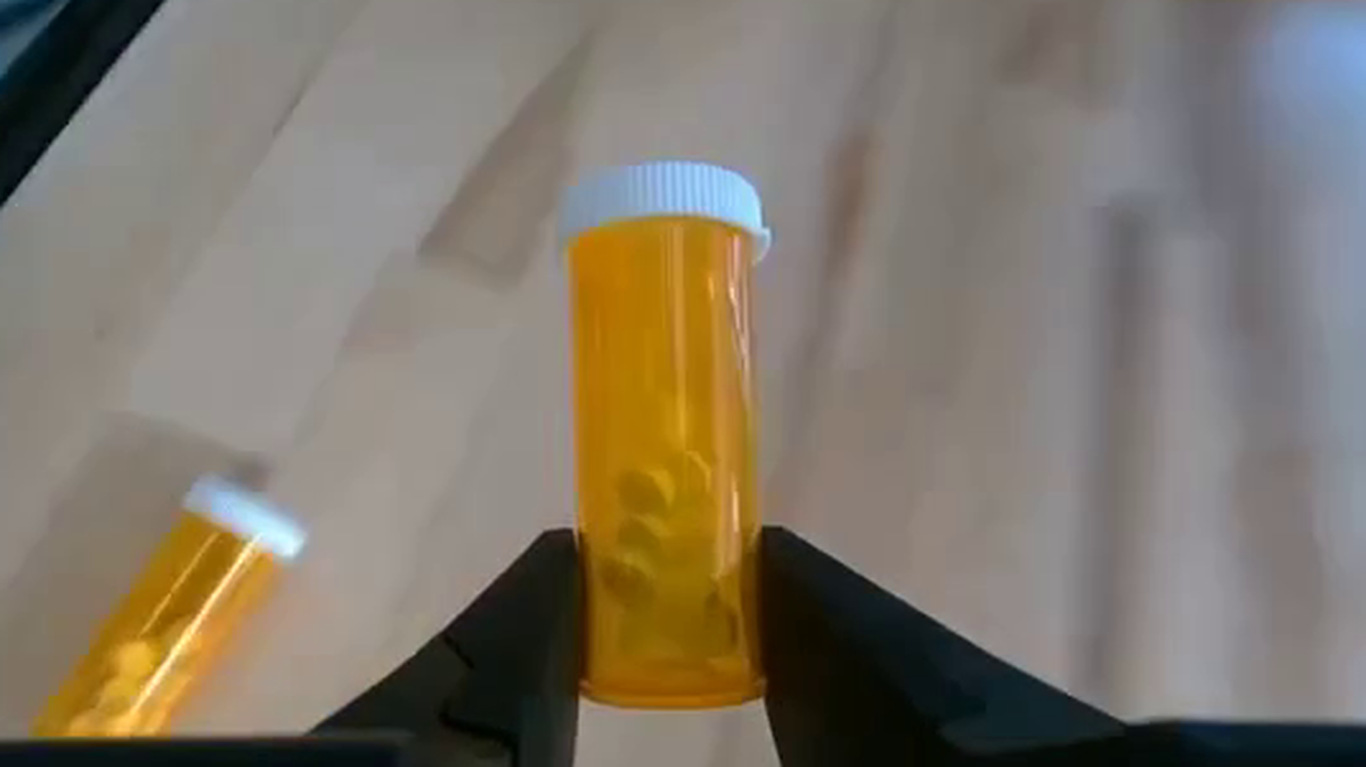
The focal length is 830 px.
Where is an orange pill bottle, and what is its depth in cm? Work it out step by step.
Position in the image: (666, 238)
Opposite edges: (665, 161), (665, 707)
Size in pixels = 707 − 161 = 546 px
True size ≈ 6.5 cm
Depth = focal length × true size / size in pixels = 830 × 6.5 / 546 = 9.9 cm
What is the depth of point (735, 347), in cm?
10.2
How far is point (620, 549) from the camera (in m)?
0.096
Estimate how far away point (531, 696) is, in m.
0.064
